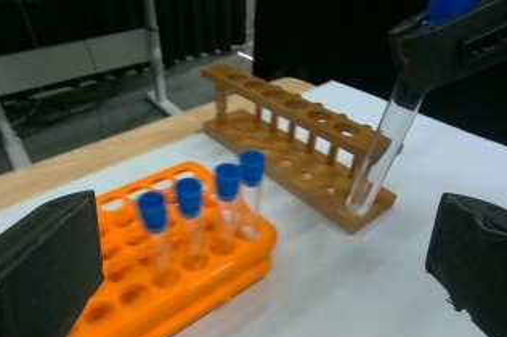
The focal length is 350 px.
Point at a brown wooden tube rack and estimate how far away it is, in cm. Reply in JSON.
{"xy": [307, 170], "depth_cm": 37.3}
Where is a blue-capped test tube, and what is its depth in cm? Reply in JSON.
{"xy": [190, 186], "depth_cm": 19.2}
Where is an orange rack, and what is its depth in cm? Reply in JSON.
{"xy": [137, 312], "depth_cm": 20.6}
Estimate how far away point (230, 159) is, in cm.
41.5
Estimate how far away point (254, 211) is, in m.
0.236
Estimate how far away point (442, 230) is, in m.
0.082
